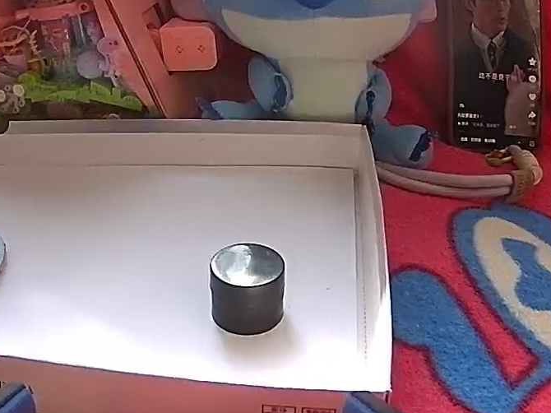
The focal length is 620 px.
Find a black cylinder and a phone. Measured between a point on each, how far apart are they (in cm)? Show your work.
Black cylinder: at (244, 274), depth ≈ 26.6 cm
Phone: at (496, 36), depth ≈ 40.3 cm
Gap in the image plane ≈ 26.7 cm
Depth gap = 40.3 − 26.6 = 13.7 cm
Straight-line distance = √(gap in the image plane² + depth gap²) = √(26.7² + 13.7²) = 30.0 cm
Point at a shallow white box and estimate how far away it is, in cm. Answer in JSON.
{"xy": [112, 218], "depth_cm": 36.6}
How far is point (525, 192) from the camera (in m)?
0.359
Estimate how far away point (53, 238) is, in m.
0.351
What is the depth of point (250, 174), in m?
0.397
